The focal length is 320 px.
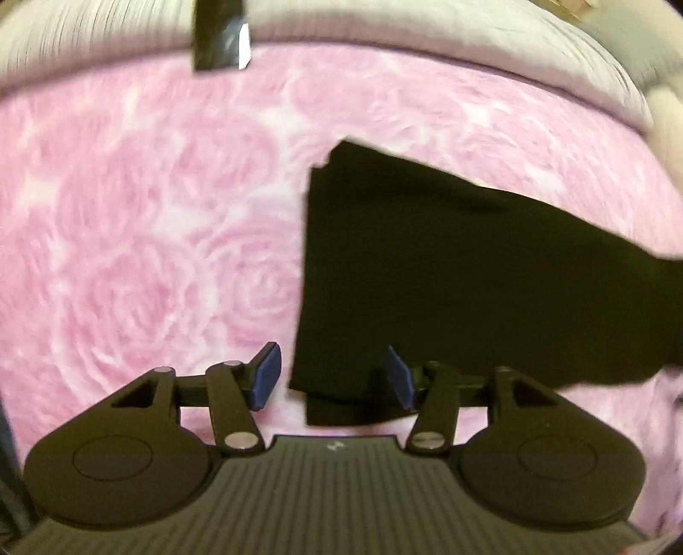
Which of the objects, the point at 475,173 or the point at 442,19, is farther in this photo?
the point at 442,19

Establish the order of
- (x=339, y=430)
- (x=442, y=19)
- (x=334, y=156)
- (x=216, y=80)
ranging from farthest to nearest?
1. (x=442, y=19)
2. (x=216, y=80)
3. (x=334, y=156)
4. (x=339, y=430)

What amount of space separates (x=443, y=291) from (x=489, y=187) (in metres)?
0.156

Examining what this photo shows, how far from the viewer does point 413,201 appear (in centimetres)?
23.7

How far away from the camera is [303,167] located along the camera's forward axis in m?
0.267

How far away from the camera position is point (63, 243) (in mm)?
197

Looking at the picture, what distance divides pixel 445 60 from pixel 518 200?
13.52 inches

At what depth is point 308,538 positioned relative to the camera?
3.7cm

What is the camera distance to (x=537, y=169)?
333 mm

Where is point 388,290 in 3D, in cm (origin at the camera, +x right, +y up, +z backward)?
(3.3, -0.9, -20.2)

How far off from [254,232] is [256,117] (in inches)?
5.68

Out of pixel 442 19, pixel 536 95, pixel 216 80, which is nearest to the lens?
pixel 216 80

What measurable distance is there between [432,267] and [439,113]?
0.240m

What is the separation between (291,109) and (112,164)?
195 mm

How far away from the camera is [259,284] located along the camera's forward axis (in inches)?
8.38

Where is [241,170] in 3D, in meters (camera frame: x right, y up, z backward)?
(-0.082, 0.090, -0.257)

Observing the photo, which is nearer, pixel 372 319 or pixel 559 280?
pixel 372 319

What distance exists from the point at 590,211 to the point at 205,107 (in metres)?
0.496

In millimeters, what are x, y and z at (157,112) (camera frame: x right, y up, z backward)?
(-201, 182, -280)

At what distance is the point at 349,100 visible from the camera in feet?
1.060

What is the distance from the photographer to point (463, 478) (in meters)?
0.048

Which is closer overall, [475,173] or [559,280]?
[559,280]

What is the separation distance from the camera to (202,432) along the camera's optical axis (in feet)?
0.513
